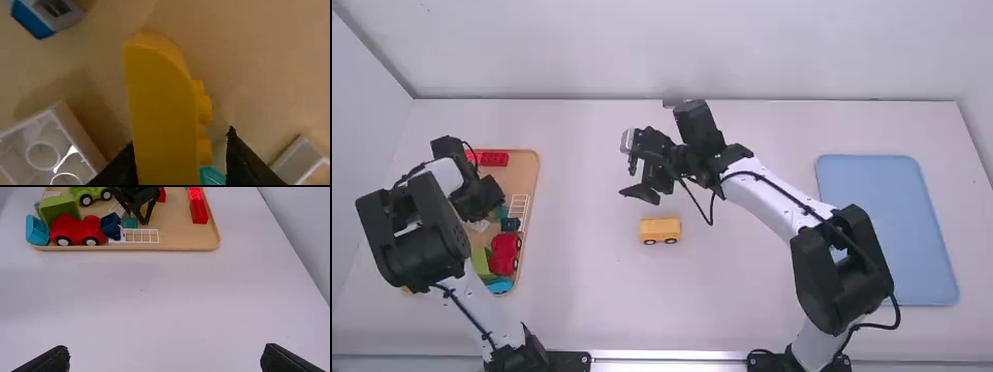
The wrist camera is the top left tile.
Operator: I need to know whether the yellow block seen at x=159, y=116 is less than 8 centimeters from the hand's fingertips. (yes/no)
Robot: yes
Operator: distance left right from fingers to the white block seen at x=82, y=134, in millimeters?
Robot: 44 millimeters left
